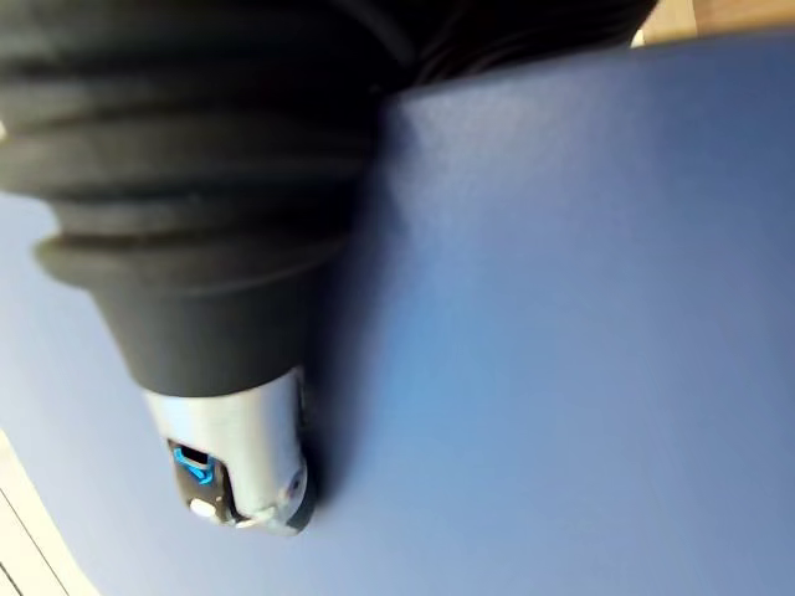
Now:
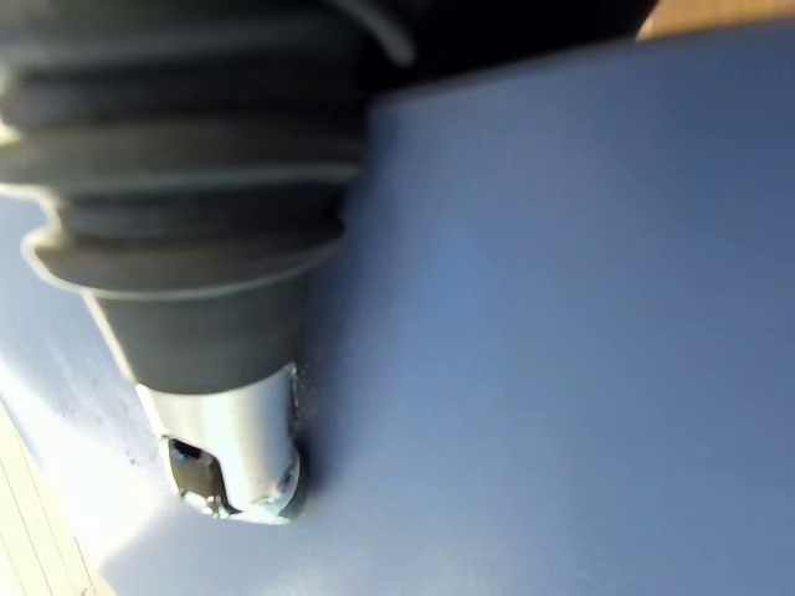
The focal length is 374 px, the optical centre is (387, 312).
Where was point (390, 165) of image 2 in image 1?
moved
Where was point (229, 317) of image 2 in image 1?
moved
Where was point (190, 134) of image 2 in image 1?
moved
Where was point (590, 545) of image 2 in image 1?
out of view
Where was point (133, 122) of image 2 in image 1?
moved
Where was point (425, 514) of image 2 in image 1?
out of view
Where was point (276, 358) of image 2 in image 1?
on the gripper
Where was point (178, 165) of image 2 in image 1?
moved
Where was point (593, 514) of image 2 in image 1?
out of view
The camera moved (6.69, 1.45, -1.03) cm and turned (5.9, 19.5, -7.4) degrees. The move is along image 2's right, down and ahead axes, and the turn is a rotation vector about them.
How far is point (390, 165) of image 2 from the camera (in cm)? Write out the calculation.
Match in image 1: it moved, so can't triangulate
Depth: about 6.0 cm
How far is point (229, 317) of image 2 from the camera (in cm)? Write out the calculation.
Match in image 1: it moved, so can't triangulate
Depth: about 6.0 cm
